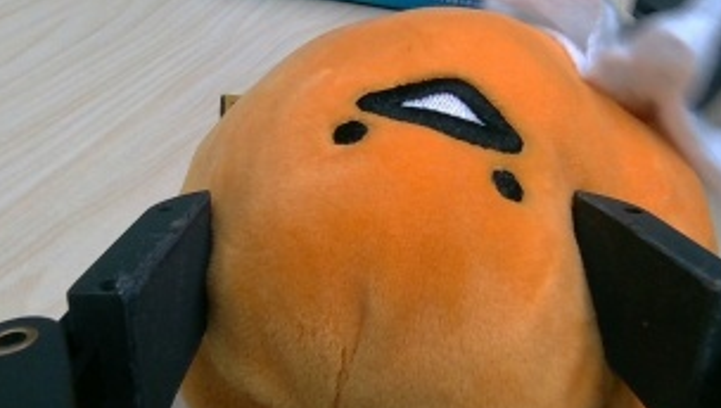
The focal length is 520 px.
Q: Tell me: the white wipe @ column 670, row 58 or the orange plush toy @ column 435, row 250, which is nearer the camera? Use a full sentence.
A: Depth-wise, of the white wipe @ column 670, row 58 and the orange plush toy @ column 435, row 250, the nearer is the orange plush toy.
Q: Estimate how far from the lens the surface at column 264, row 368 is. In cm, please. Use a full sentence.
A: In this image, the depth of the surface at column 264, row 368 is roughly 7.7 centimetres.
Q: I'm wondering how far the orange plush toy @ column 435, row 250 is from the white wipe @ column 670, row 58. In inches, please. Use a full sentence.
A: The vector from the white wipe @ column 670, row 58 to the orange plush toy @ column 435, row 250 has a length of 2.9 inches.
